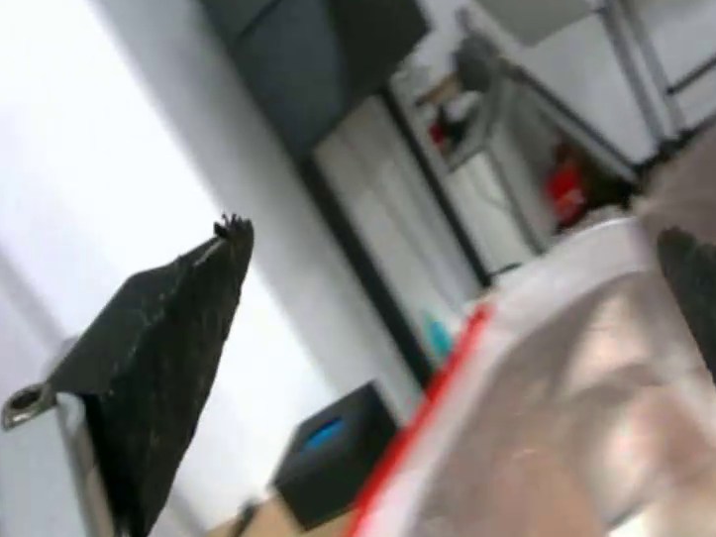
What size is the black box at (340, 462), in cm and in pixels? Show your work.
Actual span ≈ 15.8 cm
Edge pixels: (312, 416), (357, 491)
Span in pixels = √((357 − 312)² + (491 − 416)²) = 87 px
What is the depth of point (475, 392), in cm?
26.1
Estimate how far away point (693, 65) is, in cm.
256.3
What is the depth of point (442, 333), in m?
1.22
